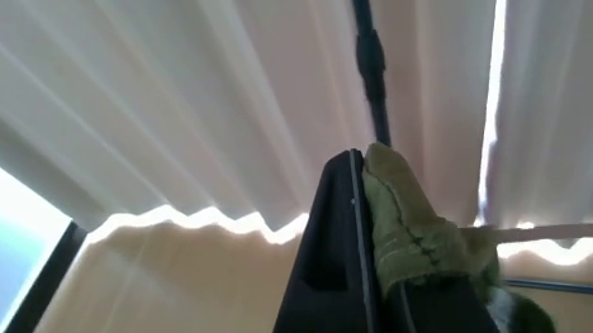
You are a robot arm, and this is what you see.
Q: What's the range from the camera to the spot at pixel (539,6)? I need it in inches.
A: Around 21.4 inches
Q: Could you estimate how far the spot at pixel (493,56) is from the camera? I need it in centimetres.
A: Around 62.1 centimetres
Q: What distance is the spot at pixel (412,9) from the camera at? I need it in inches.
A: Around 25.6 inches
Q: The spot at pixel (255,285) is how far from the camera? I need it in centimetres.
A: Around 127.5 centimetres
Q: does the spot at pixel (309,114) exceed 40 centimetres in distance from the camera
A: Yes
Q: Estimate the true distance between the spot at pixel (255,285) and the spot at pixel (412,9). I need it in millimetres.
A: Around 926 millimetres
